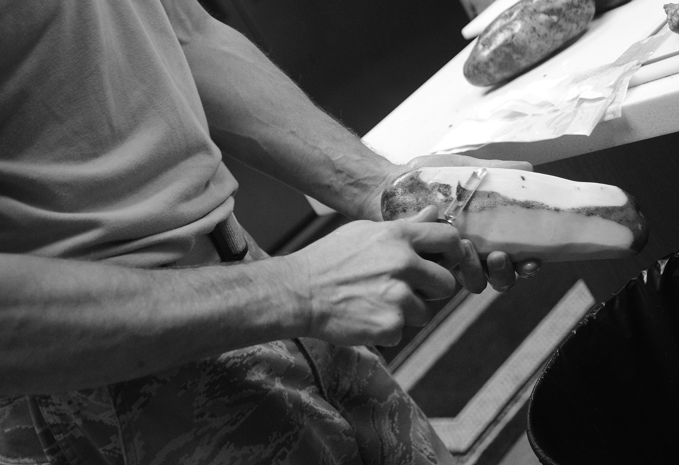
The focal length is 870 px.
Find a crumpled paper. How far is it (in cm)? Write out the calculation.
Position in the image: (552, 105)
Edges: (432, 152), (668, 36)
Span in pixels = sqrt((668 - 432)^2 + (152 - 36)^2) = 263 px
True span ≈ 25.0 cm
Depth = focal length * true span / span in pixels = 870 * 25.0 / 263 = 82.7 cm
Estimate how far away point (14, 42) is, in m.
0.597
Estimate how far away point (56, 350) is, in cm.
54.6
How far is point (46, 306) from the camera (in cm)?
54.2
